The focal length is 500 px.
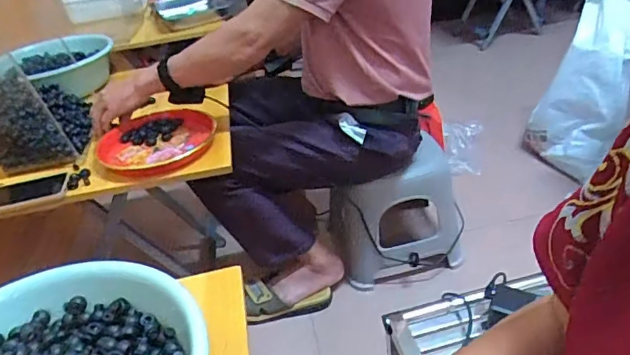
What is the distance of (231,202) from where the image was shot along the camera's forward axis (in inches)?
43.17

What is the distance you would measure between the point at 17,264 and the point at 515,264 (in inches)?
47.37

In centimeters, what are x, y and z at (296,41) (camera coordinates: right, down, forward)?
(-3.4, -25.7, 94.4)

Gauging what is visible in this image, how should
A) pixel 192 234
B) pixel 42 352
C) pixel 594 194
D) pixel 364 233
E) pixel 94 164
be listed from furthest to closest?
pixel 192 234, pixel 364 233, pixel 94 164, pixel 42 352, pixel 594 194

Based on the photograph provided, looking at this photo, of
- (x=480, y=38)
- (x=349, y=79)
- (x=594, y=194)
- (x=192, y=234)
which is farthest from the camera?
(x=480, y=38)

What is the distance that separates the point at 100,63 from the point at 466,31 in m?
2.059

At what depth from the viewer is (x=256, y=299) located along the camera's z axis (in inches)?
48.20

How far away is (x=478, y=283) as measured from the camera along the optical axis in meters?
1.338

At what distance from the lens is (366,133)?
1.049 metres

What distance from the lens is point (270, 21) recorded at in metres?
0.862

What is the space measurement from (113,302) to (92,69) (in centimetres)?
75.1

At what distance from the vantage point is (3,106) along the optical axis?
3.095 feet

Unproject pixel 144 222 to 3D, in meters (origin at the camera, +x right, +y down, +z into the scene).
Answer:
(-0.470, 0.124, 1.373)

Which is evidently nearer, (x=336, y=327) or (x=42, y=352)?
(x=42, y=352)

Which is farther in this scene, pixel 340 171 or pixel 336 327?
pixel 336 327

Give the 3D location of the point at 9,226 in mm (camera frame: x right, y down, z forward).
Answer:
(-620, 99, 1009)

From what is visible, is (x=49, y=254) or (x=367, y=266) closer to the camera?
(x=49, y=254)

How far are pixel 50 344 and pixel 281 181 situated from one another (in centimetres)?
62.0

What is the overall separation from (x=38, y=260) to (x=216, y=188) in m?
0.413

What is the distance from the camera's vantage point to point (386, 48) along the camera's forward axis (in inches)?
39.81

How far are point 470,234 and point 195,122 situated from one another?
77.6 cm

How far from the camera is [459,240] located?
50.83 inches

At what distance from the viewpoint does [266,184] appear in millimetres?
1076
